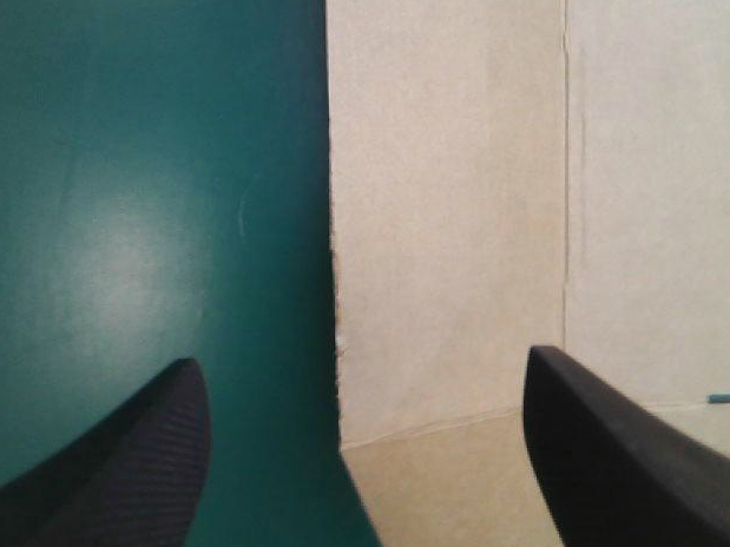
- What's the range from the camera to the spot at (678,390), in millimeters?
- 246 mm
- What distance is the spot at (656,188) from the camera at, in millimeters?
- 237 mm
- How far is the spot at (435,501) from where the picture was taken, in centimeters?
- 24.4 cm
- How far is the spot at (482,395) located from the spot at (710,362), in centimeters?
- 9.4 cm
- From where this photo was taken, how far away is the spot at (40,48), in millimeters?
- 233 mm
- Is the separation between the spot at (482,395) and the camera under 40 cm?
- yes
